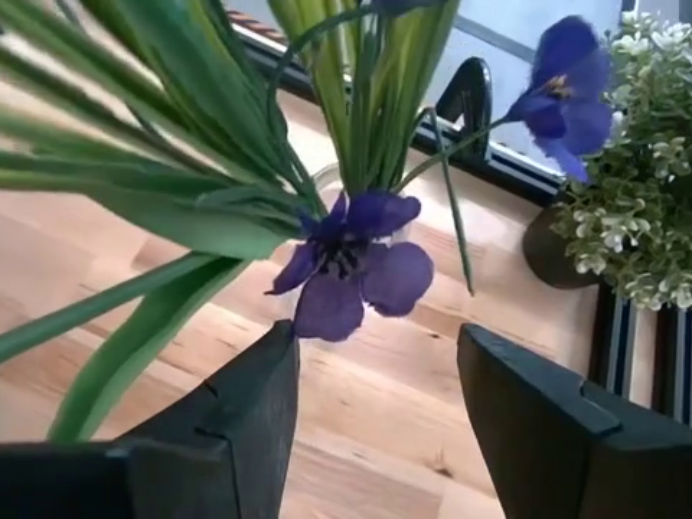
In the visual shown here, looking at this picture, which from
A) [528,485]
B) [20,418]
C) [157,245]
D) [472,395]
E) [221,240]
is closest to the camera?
[528,485]

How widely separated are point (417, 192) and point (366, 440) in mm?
191

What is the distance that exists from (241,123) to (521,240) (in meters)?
0.311

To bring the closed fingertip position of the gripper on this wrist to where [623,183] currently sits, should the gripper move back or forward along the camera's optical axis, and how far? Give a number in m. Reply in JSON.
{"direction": "forward", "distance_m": 0.127}

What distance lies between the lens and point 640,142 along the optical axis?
0.231 meters

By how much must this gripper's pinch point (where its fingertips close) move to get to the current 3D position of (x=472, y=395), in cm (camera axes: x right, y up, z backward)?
(1.6, -0.9, 1.4)

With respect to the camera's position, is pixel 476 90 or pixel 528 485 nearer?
pixel 528 485

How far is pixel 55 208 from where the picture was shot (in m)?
0.308

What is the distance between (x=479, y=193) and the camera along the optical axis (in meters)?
0.387

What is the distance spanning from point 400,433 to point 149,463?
11.36 inches

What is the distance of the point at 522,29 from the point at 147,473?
2.049 metres

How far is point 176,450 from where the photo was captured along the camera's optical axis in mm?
42

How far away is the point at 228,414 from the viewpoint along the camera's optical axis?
0.207 ft

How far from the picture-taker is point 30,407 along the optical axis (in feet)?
0.866

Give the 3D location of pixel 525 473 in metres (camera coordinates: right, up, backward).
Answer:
(0.029, -0.035, -0.076)

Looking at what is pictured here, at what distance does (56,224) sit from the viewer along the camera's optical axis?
305mm

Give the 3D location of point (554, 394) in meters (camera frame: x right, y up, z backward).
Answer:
(0.031, -0.020, -0.070)

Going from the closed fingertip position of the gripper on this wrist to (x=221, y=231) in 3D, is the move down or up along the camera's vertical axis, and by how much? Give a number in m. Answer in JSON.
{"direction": "up", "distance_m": 0.026}

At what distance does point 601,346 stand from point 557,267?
68 millimetres

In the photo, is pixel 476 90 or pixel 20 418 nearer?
pixel 20 418

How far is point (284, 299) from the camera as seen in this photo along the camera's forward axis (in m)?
0.319

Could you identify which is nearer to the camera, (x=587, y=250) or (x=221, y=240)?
(x=221, y=240)

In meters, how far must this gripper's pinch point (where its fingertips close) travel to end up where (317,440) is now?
0.208

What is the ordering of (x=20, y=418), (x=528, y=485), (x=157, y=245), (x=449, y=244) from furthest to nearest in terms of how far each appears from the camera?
(x=449, y=244) → (x=157, y=245) → (x=20, y=418) → (x=528, y=485)

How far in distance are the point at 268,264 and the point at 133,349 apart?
0.212 m

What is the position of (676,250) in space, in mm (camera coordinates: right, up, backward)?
(162, 5, -228)

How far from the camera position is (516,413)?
0.078 m
